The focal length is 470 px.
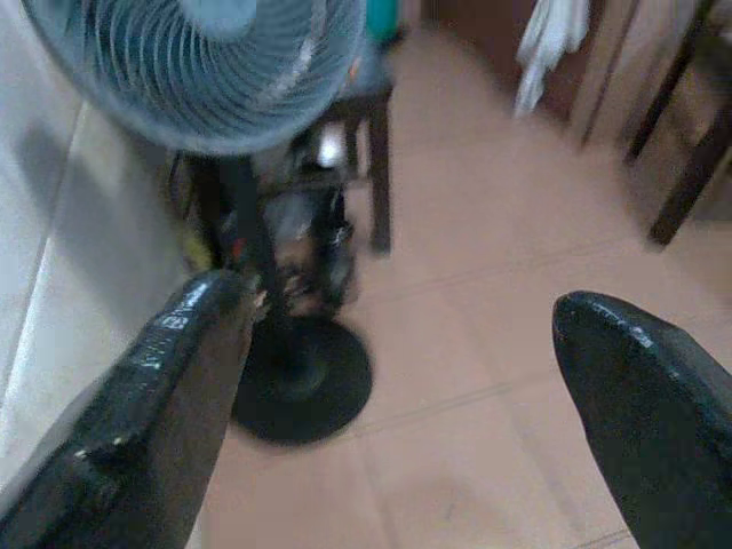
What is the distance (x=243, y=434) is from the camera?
0.841 m

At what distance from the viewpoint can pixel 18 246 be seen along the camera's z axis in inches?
14.97

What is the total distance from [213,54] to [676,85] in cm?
126.0

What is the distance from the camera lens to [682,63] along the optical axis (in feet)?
3.735

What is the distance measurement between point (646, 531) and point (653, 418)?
19 mm

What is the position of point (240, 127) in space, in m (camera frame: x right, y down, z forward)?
(-0.112, -0.125, 0.392)

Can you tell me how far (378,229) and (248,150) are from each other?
2.153ft

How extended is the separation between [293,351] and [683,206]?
89.3 centimetres

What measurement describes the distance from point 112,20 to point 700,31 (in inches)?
48.26

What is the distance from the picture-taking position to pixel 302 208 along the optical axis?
1.018 meters

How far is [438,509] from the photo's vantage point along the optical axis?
76.8cm

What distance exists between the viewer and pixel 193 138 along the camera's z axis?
1.237 feet

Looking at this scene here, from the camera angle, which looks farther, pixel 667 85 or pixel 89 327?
pixel 667 85

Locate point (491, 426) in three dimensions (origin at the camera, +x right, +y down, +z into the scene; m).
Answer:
(0.215, 0.273, 0.847)

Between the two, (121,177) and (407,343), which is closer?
(121,177)

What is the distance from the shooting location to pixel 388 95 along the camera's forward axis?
2.698ft

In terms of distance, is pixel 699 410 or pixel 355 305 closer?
pixel 699 410

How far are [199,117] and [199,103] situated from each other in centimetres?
1.1

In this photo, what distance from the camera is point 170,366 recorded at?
6.5 cm

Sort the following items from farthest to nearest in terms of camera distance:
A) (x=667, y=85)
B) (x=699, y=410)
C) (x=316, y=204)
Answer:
(x=667, y=85) → (x=316, y=204) → (x=699, y=410)

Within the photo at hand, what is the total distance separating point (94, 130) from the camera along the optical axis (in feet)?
1.961

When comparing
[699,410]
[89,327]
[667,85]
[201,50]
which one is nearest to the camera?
[699,410]

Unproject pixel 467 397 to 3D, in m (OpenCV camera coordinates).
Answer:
(0.177, 0.230, 0.879)
